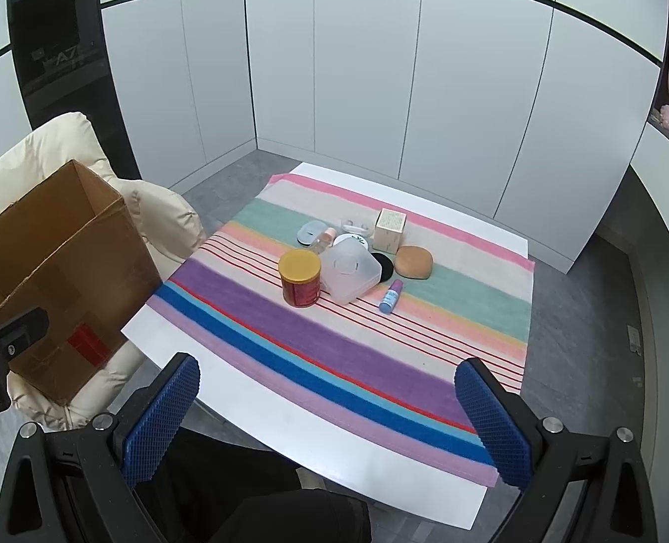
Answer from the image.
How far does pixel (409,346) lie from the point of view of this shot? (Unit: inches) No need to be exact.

15 inches

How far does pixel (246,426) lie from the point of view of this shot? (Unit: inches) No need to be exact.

12 inches

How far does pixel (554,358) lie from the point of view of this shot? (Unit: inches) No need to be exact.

33 inches

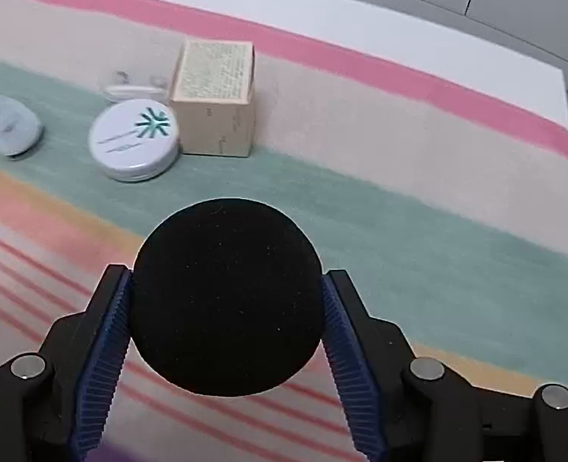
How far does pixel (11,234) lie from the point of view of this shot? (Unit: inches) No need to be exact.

10 inches

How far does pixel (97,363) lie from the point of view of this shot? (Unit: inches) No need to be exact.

3 inches

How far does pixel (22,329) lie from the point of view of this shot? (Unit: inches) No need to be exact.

9 inches

